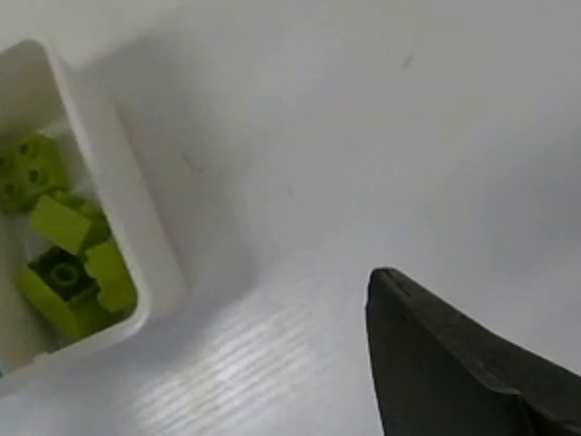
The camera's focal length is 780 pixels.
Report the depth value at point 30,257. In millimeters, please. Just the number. 409
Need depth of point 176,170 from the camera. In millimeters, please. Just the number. 409
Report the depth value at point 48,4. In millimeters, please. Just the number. 430
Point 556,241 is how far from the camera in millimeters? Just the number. 371
